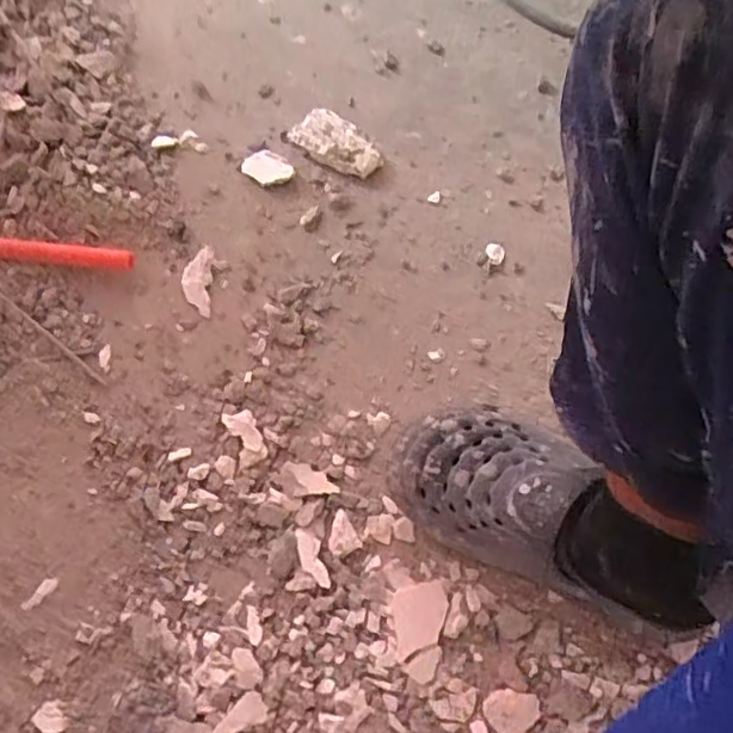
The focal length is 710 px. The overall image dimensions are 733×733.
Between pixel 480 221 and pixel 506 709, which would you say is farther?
pixel 480 221

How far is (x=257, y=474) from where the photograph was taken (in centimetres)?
66.2

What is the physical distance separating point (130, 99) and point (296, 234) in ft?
0.820

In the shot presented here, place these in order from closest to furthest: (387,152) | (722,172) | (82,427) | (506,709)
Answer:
(722,172) → (506,709) → (82,427) → (387,152)

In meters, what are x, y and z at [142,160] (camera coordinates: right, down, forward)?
(-0.237, -0.218, 0.757)

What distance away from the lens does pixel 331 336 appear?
70.3 cm

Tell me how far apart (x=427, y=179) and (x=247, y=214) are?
0.191m

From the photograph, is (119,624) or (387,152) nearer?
(119,624)

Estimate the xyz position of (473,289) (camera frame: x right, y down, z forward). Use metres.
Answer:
(0.106, -0.077, 0.712)

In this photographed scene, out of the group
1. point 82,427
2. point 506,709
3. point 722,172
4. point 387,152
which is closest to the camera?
point 722,172

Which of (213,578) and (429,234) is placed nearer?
(213,578)

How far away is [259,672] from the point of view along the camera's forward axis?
1.985ft

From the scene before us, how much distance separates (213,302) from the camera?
710 mm

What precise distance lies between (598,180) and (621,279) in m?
0.045

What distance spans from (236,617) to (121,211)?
416 millimetres

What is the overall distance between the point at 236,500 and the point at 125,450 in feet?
0.383

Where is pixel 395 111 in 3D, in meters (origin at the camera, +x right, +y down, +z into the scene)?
(0.031, -0.272, 0.764)

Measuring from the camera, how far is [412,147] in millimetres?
762

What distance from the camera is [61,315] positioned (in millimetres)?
706

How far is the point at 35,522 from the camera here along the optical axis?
659 millimetres

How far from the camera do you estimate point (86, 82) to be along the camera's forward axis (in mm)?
773

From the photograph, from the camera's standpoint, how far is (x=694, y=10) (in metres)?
0.233

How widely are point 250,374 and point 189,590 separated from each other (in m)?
0.203
